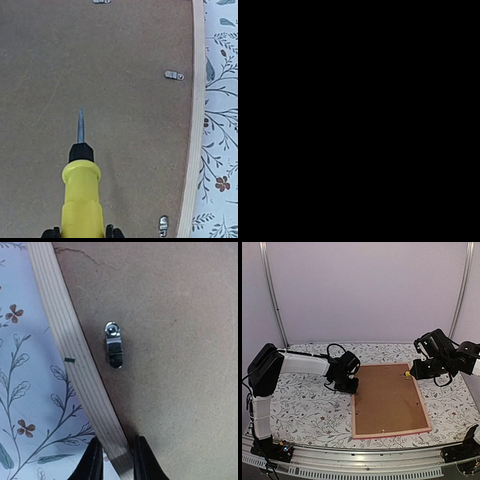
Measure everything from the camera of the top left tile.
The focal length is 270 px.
- Need to know the nearer one: the surface at (156, 135) or the screwdriver at (82, 199).
- The screwdriver at (82, 199)
- distance from camera to the surface at (150, 135)? I need it in meters.
- Approximately 0.295 meters
- Along the viewing direction, how far away is the surface at (194, 45)? I need it in meters.
- Approximately 0.313 meters
